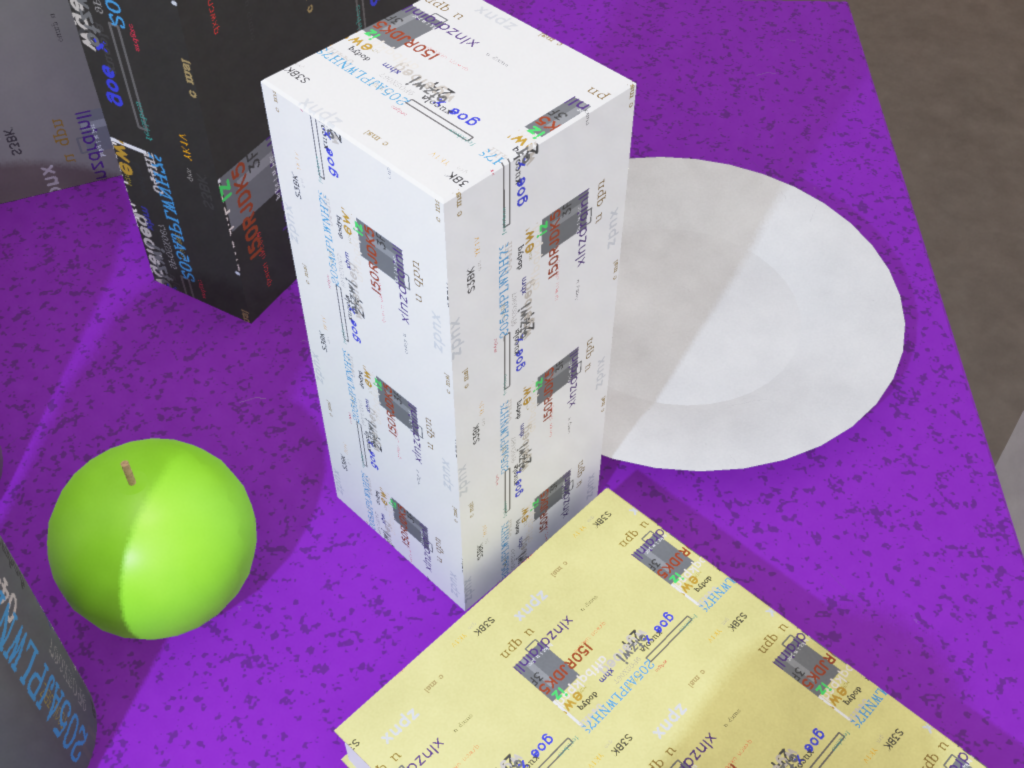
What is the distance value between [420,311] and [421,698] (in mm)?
132

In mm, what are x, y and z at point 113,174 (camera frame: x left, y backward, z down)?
(198, -582, -104)

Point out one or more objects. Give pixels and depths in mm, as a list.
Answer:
- plate [741,320]: 513 mm

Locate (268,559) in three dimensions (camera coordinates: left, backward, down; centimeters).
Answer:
(9.0, -43.6, 6.5)

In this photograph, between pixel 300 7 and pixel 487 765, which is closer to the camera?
pixel 487 765

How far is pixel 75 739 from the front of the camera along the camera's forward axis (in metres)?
0.36

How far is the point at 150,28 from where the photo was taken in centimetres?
41.6

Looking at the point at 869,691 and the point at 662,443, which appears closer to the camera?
the point at 869,691

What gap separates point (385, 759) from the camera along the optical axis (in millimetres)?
361

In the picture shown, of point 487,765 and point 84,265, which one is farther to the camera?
point 84,265

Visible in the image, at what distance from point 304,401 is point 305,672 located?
12.4cm

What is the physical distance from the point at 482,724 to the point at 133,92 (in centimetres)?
26.7

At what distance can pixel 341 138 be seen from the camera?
0.980 ft

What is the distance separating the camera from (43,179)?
1.868ft

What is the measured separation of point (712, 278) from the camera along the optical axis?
1.741ft

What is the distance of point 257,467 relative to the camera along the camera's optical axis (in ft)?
1.52

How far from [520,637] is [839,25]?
45.0 centimetres

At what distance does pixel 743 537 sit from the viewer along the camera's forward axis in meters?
0.44
